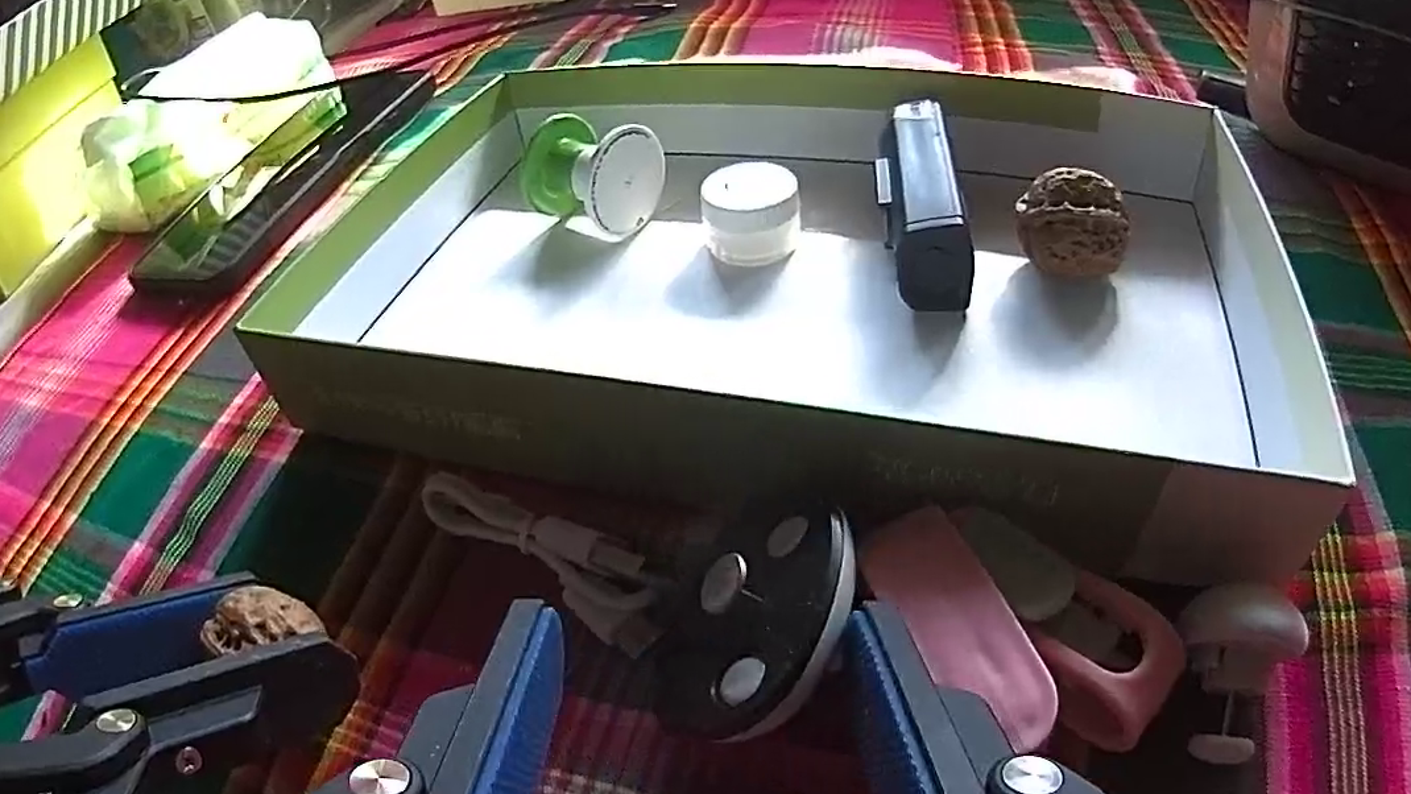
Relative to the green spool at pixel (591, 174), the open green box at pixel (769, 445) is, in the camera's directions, 4.1 centimeters to the right, 7.2 centimeters down and 7.6 centimeters back.
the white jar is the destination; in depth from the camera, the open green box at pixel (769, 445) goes farther
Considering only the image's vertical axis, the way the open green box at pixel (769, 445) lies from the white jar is down.
